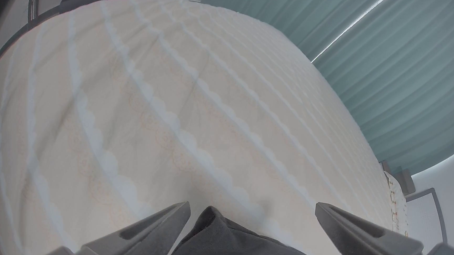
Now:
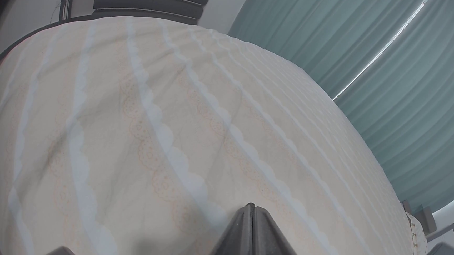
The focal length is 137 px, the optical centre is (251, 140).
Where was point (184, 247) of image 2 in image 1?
[164, 159]
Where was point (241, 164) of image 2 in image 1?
[206, 105]
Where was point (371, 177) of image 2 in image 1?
[344, 131]
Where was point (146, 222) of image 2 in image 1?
[137, 144]
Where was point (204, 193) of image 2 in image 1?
[177, 124]
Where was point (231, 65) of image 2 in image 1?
[200, 31]
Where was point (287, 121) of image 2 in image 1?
[252, 75]
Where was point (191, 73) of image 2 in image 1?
[164, 42]
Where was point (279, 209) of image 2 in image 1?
[238, 137]
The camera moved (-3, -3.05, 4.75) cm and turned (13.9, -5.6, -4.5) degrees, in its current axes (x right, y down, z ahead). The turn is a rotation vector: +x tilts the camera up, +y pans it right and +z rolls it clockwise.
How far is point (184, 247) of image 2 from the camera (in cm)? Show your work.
In image 1: (164, 159)
Lens distortion: too large to triangulate
Depth ≈ 7.0 cm
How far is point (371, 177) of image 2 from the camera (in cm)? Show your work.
In image 1: (344, 131)
Lens distortion: too large to triangulate
Depth ≈ 41.8 cm
